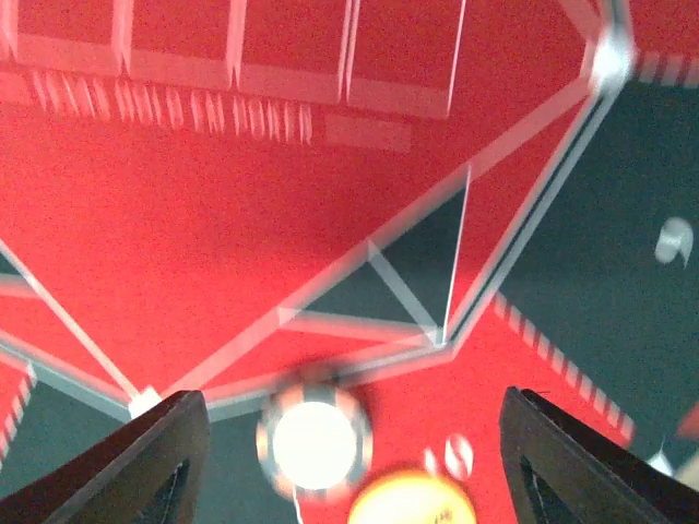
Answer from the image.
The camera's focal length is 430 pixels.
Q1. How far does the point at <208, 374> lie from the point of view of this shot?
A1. 0.154 m

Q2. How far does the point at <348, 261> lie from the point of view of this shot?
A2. 0.149 m

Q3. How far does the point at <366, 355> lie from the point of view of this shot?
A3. 0.154 m

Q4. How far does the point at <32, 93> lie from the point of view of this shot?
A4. 0.141 m

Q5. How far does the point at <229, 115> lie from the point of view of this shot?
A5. 0.143 m

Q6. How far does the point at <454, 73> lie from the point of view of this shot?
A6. 0.141 m

